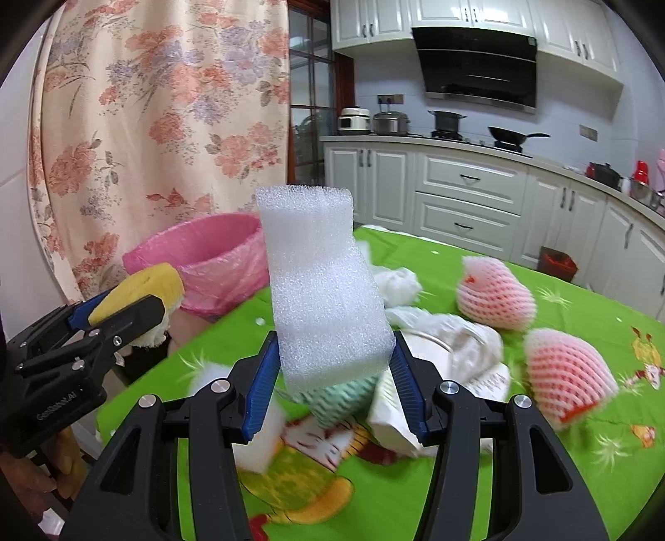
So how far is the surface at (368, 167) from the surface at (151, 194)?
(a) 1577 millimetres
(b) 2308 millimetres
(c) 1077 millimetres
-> (a)
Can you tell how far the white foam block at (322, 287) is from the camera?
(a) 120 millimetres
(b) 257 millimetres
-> (a)
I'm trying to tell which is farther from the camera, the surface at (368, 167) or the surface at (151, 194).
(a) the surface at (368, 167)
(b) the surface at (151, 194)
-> (a)
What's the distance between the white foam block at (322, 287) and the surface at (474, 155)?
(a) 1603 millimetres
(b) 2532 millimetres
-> (a)
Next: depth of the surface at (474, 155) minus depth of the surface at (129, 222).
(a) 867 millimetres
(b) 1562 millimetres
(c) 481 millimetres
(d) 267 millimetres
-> (a)
